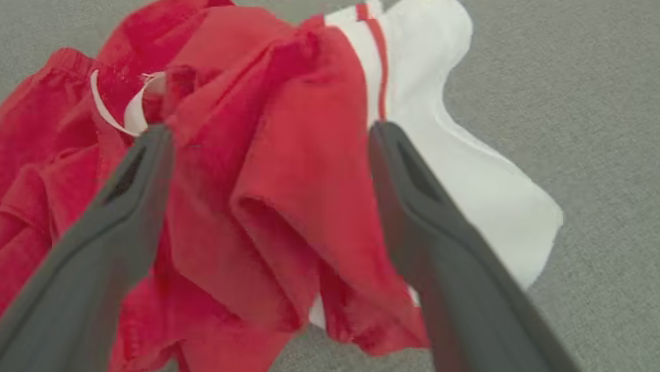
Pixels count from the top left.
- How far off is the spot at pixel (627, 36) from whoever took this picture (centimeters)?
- Estimated at 43.8 cm.
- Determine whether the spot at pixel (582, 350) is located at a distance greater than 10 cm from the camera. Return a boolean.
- true
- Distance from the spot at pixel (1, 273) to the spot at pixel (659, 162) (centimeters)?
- About 39.6 cm, straight-line.
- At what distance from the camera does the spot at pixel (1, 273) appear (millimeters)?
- Roughly 177 mm.
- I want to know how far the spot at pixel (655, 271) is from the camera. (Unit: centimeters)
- Roughly 31.4 cm from the viewpoint.
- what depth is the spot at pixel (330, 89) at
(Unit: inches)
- Its depth is about 5.9 in.
